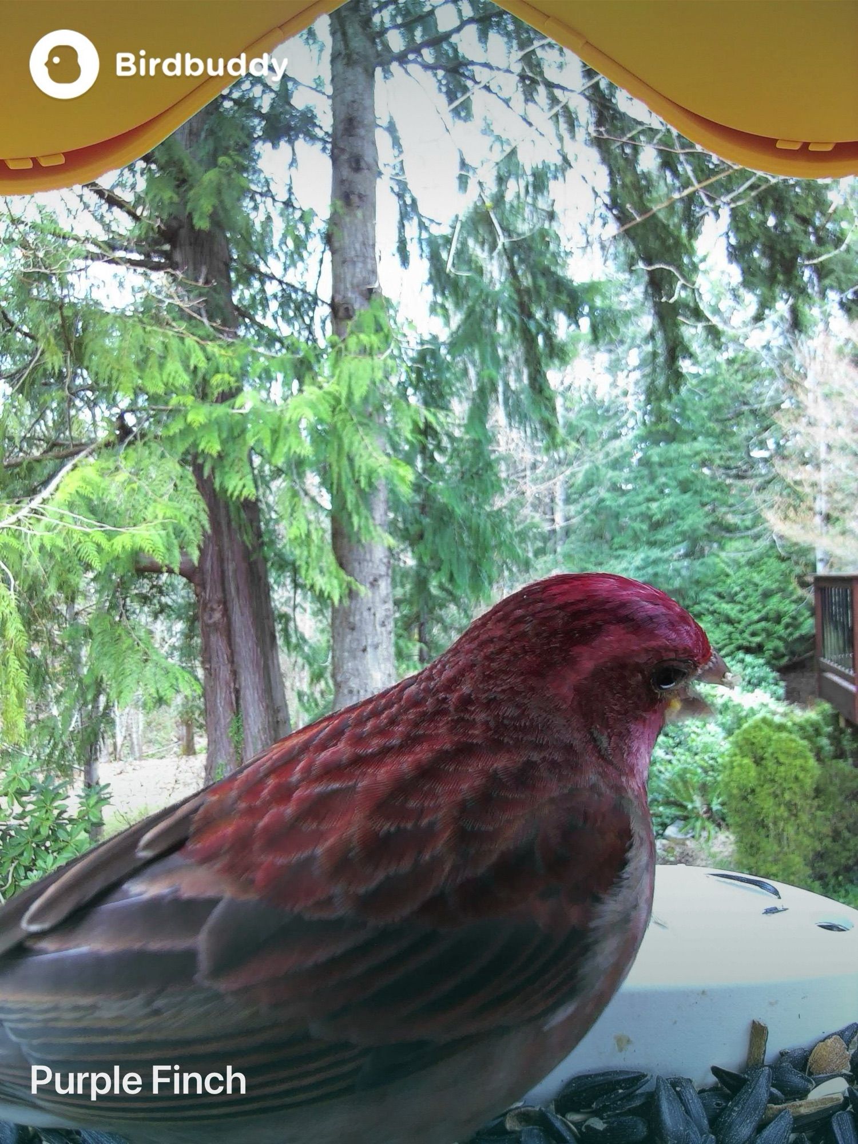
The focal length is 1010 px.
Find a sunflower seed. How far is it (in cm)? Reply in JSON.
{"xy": [595, 1088], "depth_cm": 12.0}
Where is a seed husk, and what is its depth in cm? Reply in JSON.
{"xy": [805, 1109], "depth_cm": 11.9}
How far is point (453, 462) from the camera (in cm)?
16.1
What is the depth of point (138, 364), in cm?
14.7
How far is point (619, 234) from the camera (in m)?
0.152
